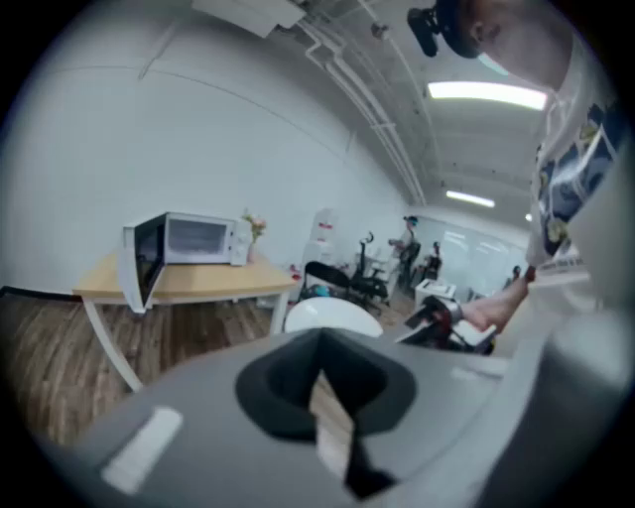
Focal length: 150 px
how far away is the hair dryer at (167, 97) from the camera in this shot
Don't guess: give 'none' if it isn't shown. none
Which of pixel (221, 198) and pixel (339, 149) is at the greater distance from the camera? Pixel (339, 149).
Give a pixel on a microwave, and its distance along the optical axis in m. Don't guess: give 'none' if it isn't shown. (193, 242), 0.61 m
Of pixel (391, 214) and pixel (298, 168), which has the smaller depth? Pixel (298, 168).
